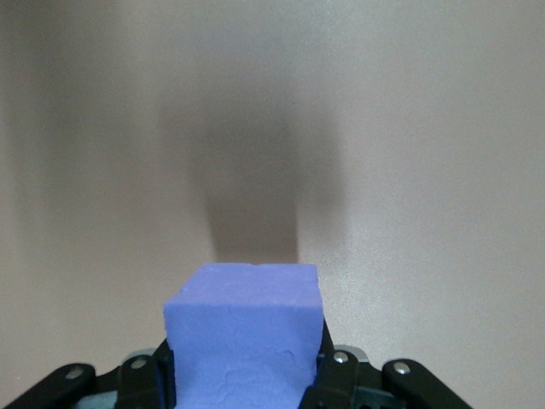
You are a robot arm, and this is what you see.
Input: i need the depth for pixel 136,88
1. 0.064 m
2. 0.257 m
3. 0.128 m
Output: 2
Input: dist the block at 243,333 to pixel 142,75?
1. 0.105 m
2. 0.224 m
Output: 2
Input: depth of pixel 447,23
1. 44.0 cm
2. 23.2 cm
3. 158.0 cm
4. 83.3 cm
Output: 2
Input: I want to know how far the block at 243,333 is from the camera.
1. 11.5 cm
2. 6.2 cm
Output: 1
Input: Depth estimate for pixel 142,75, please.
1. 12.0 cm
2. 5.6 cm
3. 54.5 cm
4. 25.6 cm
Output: 4
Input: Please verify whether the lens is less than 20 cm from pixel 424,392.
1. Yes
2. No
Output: 1
